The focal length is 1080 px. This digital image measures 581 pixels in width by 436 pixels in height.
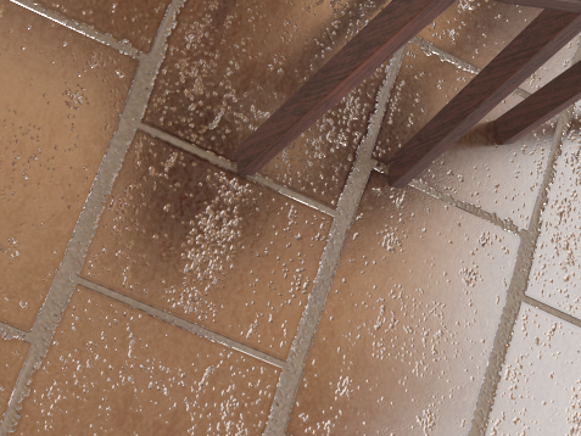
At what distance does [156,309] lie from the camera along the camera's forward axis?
186cm

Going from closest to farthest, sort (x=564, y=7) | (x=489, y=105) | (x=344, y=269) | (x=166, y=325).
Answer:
(x=564, y=7)
(x=489, y=105)
(x=166, y=325)
(x=344, y=269)

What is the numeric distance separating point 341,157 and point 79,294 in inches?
22.2

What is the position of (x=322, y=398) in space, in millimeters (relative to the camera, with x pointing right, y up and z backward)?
(56, -324, -1944)

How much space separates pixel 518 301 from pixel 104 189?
834 mm

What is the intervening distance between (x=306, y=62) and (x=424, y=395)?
66 cm

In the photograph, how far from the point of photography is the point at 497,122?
218 cm

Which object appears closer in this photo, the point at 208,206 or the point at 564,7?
the point at 564,7

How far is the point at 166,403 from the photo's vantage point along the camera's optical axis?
6.04 feet

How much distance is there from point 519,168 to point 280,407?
694mm

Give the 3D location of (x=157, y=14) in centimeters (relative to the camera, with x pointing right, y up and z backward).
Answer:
(-24, 37, -196)

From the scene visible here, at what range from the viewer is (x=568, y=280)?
2177 mm

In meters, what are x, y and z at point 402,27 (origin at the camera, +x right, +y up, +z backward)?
(0.15, 0.26, -1.47)

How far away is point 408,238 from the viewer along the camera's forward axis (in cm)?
207

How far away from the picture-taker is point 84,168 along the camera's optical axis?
6.11 ft

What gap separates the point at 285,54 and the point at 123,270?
52cm

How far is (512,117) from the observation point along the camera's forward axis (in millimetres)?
2135

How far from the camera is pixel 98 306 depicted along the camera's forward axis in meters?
1.83

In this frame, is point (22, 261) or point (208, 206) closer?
point (22, 261)

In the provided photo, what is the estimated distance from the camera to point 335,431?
194 cm

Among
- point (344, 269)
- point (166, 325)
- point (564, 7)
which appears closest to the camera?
point (564, 7)

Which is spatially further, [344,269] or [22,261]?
[344,269]

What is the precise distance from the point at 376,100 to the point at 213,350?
0.58 meters
